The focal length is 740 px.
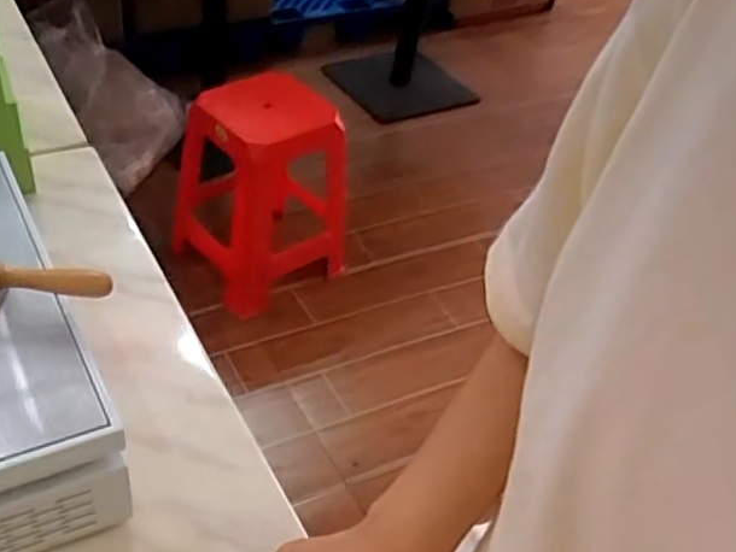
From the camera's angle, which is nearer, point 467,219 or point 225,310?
point 225,310

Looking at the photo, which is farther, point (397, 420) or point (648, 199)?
point (397, 420)

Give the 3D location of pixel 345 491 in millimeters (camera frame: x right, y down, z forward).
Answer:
(-47, 452, 1533)

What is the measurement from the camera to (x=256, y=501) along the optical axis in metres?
0.644

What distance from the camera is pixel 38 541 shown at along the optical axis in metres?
0.559

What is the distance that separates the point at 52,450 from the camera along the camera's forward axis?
0.502m

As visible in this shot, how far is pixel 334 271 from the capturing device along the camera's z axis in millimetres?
2012

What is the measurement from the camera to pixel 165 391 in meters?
0.733

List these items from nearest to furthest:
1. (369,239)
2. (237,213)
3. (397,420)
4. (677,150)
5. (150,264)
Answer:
(677,150), (150,264), (397,420), (237,213), (369,239)

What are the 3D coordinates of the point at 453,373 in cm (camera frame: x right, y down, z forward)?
(19.5, 23.4, 179.7)

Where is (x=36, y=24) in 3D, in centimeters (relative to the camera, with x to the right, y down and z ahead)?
(-85.8, -65.2, 188.2)

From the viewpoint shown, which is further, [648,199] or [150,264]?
[150,264]

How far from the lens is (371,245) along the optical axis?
2.087 m

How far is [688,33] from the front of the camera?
0.253 meters

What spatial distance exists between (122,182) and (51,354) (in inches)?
64.60

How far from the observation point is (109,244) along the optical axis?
870 millimetres

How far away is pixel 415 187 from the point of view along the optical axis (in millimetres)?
2370

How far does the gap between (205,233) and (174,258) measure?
11.5cm

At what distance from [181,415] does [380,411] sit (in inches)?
39.96

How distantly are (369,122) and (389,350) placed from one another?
3.538 ft

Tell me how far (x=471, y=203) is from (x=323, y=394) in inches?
36.68

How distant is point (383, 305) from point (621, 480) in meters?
1.643

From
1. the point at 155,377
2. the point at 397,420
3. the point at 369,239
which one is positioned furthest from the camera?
the point at 369,239
